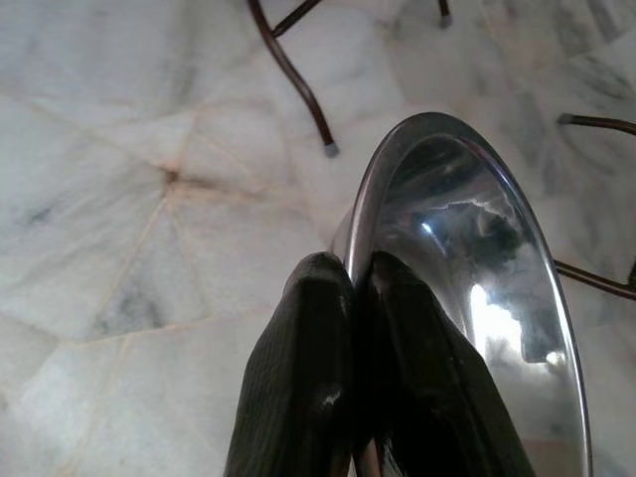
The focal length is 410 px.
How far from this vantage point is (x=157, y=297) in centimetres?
67.8

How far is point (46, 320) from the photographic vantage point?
63.4cm

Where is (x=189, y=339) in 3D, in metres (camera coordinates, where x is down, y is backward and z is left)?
(0.169, -0.671, 0.222)

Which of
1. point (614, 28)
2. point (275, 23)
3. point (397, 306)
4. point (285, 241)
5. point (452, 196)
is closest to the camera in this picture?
point (397, 306)

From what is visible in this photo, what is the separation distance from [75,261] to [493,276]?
2.218 feet

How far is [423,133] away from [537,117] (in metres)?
1.00

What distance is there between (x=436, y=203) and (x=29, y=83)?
0.91 meters

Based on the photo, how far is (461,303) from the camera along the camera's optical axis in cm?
21.2

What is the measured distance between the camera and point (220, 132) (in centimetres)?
79.6

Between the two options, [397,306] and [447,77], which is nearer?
[397,306]

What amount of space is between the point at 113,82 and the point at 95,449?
663 mm

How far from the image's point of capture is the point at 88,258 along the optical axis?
0.67 metres

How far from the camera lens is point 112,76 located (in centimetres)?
80.8

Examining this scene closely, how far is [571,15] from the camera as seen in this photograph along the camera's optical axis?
3.658ft

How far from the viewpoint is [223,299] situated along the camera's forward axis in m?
0.70

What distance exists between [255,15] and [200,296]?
498mm

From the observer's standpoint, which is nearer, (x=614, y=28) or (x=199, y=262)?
(x=199, y=262)

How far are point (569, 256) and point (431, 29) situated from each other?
62.1 cm

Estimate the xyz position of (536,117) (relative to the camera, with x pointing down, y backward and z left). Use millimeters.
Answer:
(-290, -969, -513)

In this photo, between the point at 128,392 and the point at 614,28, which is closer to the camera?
the point at 128,392

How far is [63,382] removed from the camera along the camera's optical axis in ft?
2.02

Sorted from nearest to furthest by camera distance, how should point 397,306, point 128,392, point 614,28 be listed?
point 397,306, point 128,392, point 614,28

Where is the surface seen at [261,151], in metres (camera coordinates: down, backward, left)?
(-0.171, -0.800, 0.121)
